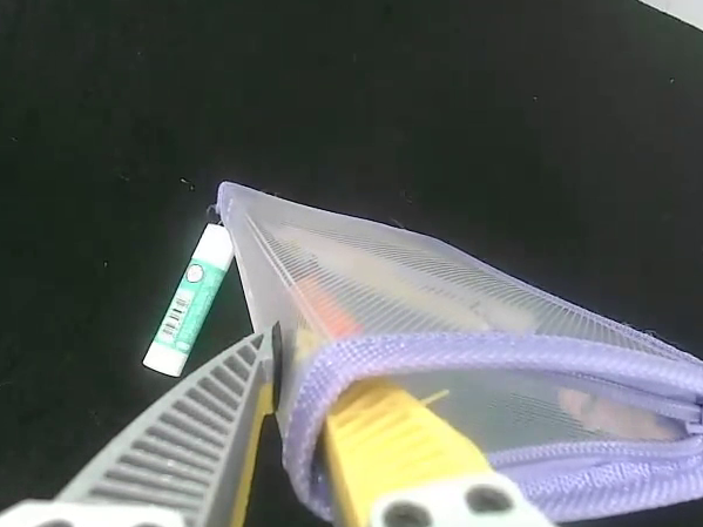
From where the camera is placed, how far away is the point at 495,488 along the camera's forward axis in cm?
7.7

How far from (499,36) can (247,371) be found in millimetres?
331

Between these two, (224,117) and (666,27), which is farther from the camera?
(666,27)

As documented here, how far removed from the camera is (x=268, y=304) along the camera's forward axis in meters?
0.167

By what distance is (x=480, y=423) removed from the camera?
5.64 inches

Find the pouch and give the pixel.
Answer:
(450, 286)

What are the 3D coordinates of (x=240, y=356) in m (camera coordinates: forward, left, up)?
(0.122, 0.025, -0.021)

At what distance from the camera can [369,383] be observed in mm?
108

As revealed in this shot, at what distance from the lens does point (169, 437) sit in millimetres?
91

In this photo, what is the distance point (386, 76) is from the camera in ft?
1.116

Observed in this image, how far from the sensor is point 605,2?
392 millimetres

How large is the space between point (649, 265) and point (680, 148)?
3.73 inches

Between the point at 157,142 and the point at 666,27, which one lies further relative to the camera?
the point at 666,27

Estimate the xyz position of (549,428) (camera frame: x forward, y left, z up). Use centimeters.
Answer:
(14.5, -5.3, -4.4)

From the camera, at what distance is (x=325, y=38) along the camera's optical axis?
12.99 inches

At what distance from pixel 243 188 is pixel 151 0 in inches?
4.96

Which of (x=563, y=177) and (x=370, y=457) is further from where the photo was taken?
(x=563, y=177)

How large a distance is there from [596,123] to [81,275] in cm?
35.1
